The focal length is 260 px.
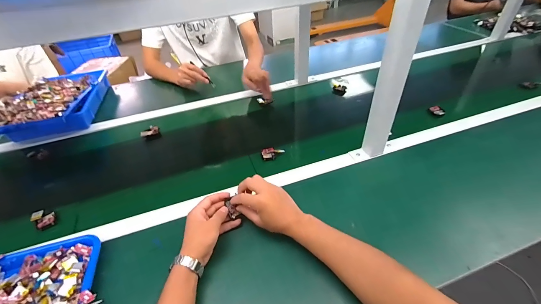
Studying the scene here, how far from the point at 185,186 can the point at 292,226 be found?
0.483 metres

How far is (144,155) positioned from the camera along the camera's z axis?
773 millimetres

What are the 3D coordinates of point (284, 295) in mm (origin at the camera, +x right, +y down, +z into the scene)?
(24, 246, 441)

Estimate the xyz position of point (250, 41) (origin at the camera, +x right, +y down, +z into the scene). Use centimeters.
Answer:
(-7.7, -42.9, 101.2)

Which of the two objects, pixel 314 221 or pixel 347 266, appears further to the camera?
pixel 314 221

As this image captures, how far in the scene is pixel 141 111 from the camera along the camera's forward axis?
3.117 feet

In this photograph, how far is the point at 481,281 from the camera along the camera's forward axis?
110.1cm

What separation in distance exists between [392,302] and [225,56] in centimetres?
104.0

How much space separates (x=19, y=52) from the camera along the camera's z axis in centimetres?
95.9

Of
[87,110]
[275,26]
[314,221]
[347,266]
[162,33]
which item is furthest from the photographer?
[275,26]

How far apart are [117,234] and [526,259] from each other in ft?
4.860

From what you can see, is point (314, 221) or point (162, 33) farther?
point (162, 33)

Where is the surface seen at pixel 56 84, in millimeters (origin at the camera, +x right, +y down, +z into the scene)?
(-668, -210, 811)

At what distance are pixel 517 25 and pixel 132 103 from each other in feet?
5.334

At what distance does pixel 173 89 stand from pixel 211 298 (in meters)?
0.783

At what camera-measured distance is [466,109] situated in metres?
1.281

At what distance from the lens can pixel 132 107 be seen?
3.114ft

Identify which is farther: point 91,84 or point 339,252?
point 91,84

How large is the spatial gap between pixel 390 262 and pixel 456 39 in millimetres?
1378

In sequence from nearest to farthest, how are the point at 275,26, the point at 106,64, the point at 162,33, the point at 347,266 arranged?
the point at 347,266 < the point at 162,33 < the point at 106,64 < the point at 275,26

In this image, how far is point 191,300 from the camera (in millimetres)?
398

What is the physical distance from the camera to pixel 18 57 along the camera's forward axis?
0.963 m

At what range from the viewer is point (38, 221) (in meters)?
0.545
